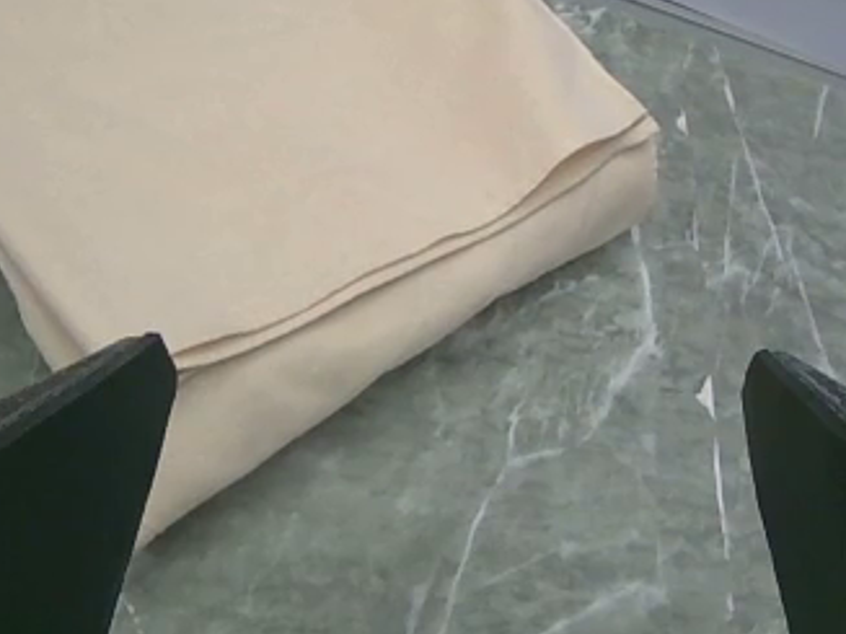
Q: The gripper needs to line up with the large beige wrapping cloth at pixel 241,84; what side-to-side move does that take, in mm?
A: Left 102 mm
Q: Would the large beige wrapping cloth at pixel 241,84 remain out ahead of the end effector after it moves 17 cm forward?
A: Yes
